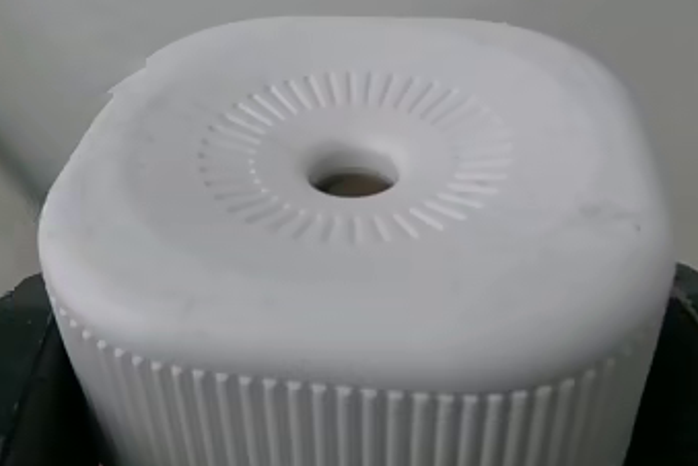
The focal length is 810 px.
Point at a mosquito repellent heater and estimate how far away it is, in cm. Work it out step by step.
Location: (357, 254)
Edges: (60, 328), (657, 328)
Apparent span = 657 - 60 = 597 px
Real span ~ 4.8 cm
Distance from the camera = focal length * real span / apparent span = 810 * 4.8 / 597 = 6.5 cm
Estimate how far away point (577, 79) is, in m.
0.082
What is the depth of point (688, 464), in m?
0.071
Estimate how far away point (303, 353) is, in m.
0.058
